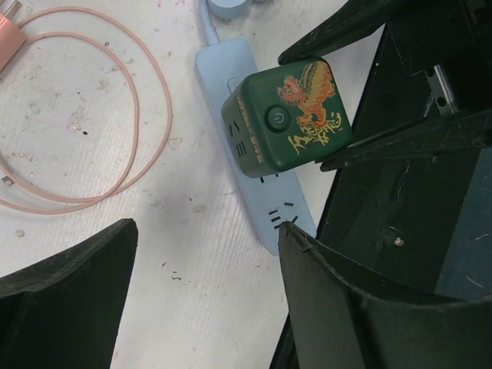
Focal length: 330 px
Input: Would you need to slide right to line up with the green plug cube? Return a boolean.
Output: true
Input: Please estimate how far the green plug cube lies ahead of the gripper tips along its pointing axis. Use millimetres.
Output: 62 mm more.
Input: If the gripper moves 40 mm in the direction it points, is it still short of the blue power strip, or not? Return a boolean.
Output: true
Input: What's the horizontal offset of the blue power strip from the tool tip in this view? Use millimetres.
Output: Around 48 mm to the right.
